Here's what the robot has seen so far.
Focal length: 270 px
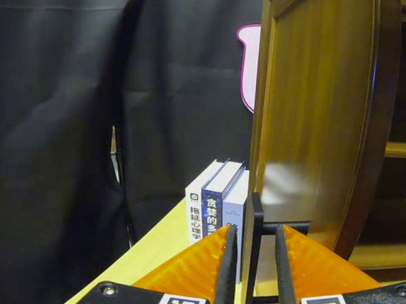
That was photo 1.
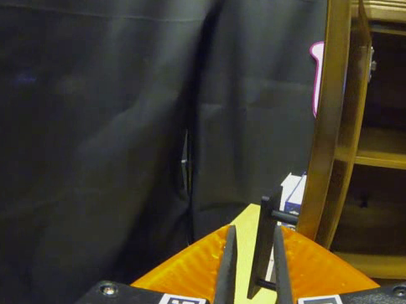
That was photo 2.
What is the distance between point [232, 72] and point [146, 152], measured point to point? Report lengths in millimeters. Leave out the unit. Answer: 352
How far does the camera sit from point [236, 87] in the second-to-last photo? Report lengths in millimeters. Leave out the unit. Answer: 745
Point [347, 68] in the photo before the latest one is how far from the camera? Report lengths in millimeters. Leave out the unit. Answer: 112
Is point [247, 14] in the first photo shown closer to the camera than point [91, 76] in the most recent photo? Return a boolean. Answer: False
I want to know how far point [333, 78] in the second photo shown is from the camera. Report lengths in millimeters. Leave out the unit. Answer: 126
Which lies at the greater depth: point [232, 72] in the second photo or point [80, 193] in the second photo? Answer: point [232, 72] in the second photo
